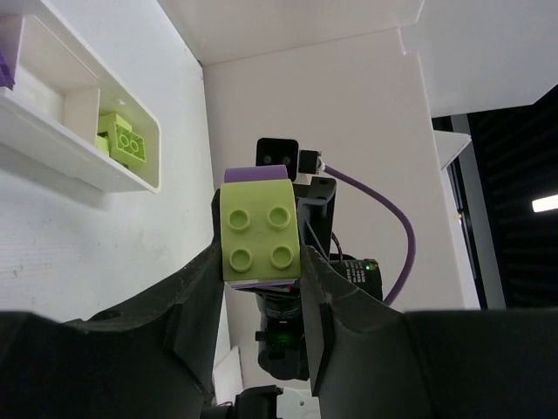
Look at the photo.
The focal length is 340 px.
Using depth, how far is the surface at (535, 189) from the surface at (187, 30)?
a. 687.0 centimeters b. 314.6 centimeters
b

Assess if the surface at (535, 189) is at a larger distance from the camera than the surface at (265, 17).
a. No b. Yes
b

What's the camera's distance to the surface at (296, 253)?
a. 21.3 centimeters b. 9.8 centimeters c. 14.5 centimeters d. 6.7 centimeters
c

Looking at this photo, is the surface at (418, 182) or the surface at (541, 169) farther from where the picture was taken?
a. the surface at (541, 169) b. the surface at (418, 182)
a

Give the 3D distance separating the surface at (418, 182) and the surface at (296, 253).
a. 73.4 centimeters b. 21.4 centimeters c. 39.7 centimeters
a

how far away is the surface at (168, 13) from the surface at (265, 17)
a. 6.0 centimeters b. 20.5 centimeters c. 37.7 centimeters d. 11.1 centimeters
b

What depth would a depth sensor at the camera report for the surface at (168, 13)?
a. 365.9 centimeters b. 121.6 centimeters c. 211.0 centimeters d. 70.1 centimeters
d

